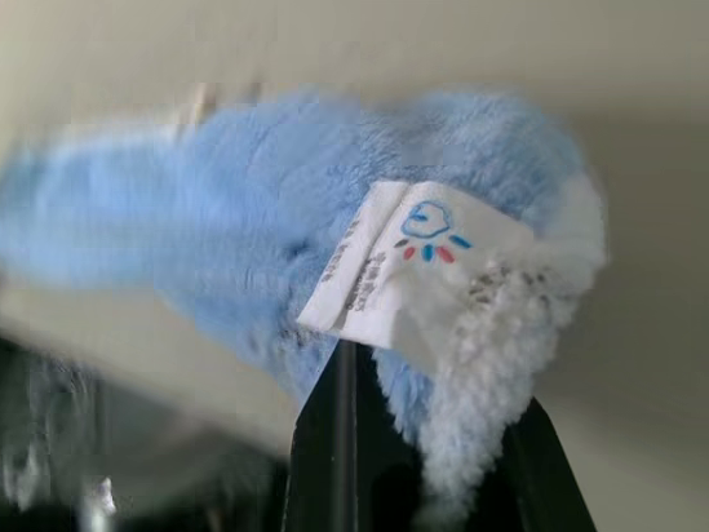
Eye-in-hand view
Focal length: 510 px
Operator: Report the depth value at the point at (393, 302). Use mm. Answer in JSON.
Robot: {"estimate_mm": 67}
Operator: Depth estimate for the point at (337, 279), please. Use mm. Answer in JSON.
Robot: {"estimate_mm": 81}
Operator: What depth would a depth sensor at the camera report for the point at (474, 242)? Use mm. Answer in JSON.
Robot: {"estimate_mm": 71}
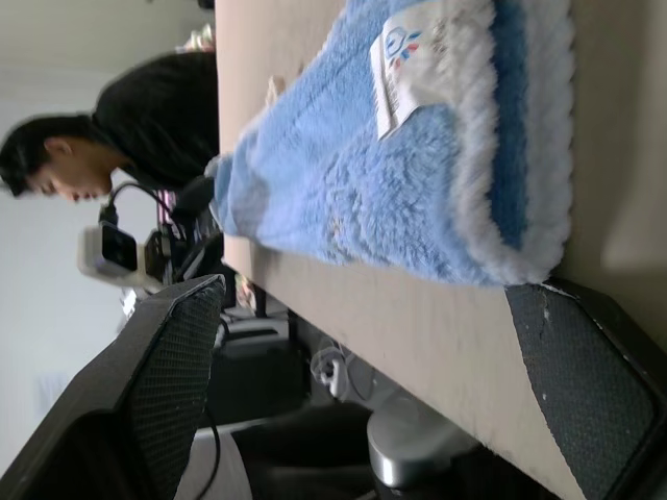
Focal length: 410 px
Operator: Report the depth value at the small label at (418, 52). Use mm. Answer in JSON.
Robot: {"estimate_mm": 84}
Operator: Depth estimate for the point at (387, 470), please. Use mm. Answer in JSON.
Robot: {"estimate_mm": 376}
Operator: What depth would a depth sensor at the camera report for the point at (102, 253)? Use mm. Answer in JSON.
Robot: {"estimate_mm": 345}
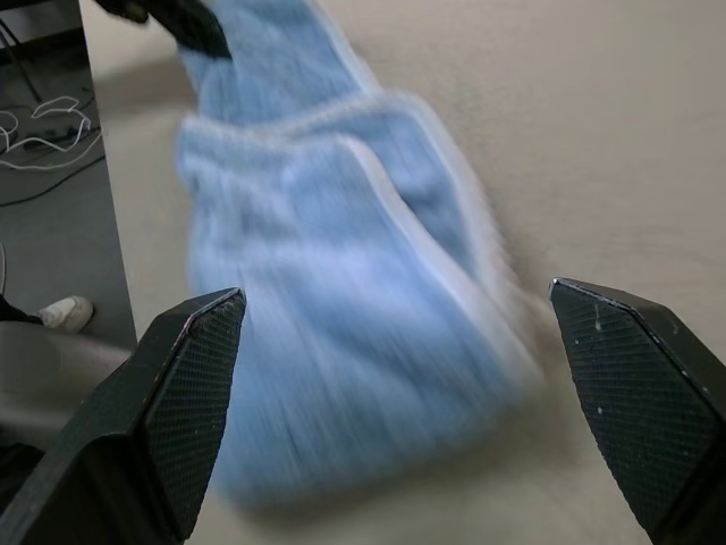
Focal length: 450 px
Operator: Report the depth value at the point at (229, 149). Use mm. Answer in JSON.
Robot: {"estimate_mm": 234}
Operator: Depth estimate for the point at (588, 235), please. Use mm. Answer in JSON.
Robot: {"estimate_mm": 196}
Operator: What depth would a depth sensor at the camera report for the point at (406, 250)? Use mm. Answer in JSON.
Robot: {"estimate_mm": 166}
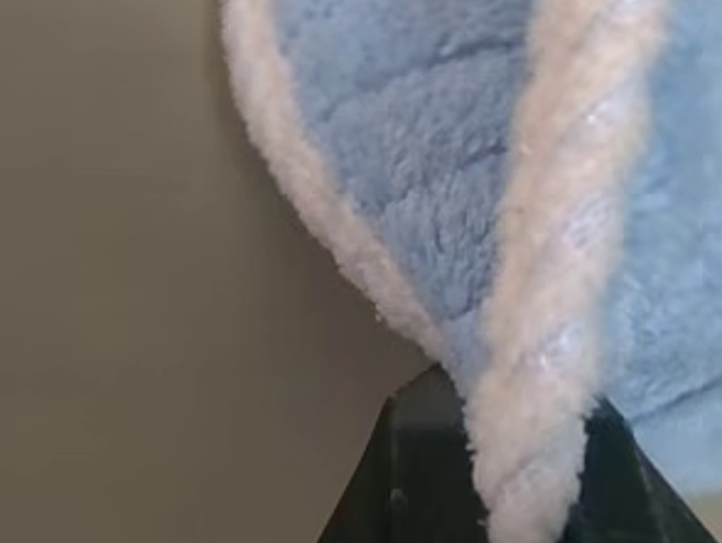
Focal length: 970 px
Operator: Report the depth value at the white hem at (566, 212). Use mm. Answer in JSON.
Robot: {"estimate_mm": 68}
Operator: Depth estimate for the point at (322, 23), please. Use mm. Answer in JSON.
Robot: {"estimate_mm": 104}
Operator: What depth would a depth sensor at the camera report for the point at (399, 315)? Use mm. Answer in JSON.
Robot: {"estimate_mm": 91}
